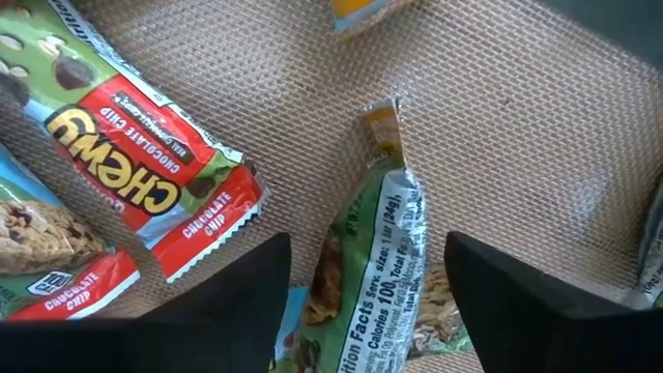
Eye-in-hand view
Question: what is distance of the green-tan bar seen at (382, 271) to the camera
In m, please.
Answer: 0.085

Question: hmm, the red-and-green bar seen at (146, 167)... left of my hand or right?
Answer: left

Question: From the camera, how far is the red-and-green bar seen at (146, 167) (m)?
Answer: 0.090

